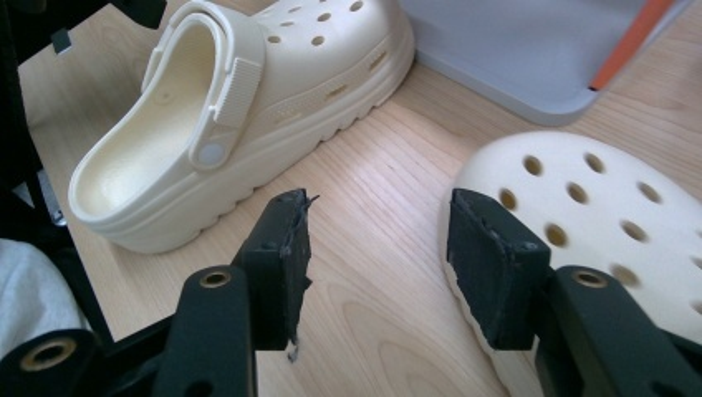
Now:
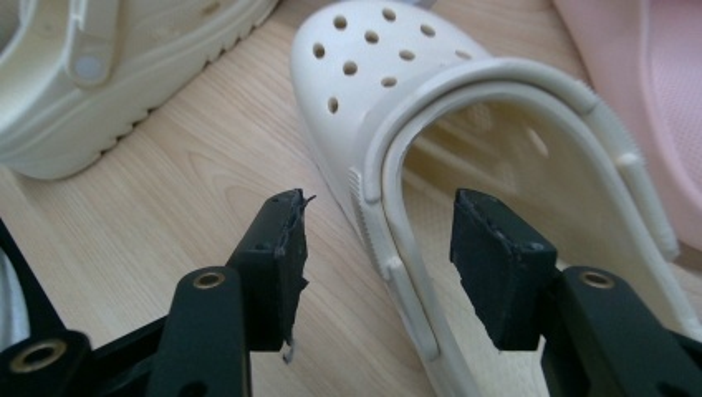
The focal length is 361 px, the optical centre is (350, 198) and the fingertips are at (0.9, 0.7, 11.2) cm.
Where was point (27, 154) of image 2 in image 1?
[135, 233]
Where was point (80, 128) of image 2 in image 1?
[188, 209]
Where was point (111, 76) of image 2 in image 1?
[228, 160]
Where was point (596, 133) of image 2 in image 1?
out of view
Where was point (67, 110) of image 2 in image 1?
[181, 192]
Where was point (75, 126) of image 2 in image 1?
[183, 208]
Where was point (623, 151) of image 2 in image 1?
out of view
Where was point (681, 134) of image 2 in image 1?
out of view
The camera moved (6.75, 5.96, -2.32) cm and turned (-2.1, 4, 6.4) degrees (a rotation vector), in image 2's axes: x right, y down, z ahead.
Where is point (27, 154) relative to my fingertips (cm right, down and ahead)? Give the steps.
In image 1: (135, 233)
Lens distortion: small
Without the rotation = (135, 233) rotated by (2.1, -4, -6.4) degrees = (105, 247)
Disparity in y = 247 - 154 = 93 px
Pixels from centre = 247 - 198 = 49 px
Depth = (focal length * move down - pixels from centre * move ahead) / disparity = (361 * 5.96 - 49 * (-2.32)) / 93 = (2151.56 - (-113.68)) / 93 = 2265.24 / 93 = 24.4 cm
Right of the camera: about -22.1 cm
Down from the camera: about -3.0 cm
From the fingertips = (right, down, depth) - fingertips = (-22.1, -3.0, 24.4) - (0.9, 0.7, 11.2) = (-23.0, -3.7, 13.2) cm
If I closed now, would that point be between the fingertips? no
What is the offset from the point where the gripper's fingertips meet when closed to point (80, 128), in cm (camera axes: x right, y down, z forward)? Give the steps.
In image 1: (188, 209)
Lens distortion: small
Without the rotation = (188, 209) rotated by (2.1, -4, -6.4) degrees = (159, 216)
Disparity in y = 216 - 128 = 88 px
Pixels from centre = 216 - 198 = 18 px
Depth = (focal length * move down - pixels from centre * move ahead) / disparity = (361 * 5.96 - 18 * (-2.32)) / 88 = (2151.56 - (-41.76)) / 88 = 2193.32 / 88 = 24.9 cm
Right of the camera: about -18.8 cm
Down from the camera: about -4.9 cm
From the fingertips = (right, down, depth) - fingertips = (-18.8, -4.9, 24.9) - (0.9, 0.7, 11.2) = (-19.7, -5.6, 13.7) cm
If I closed now, would that point be between the fingertips? no
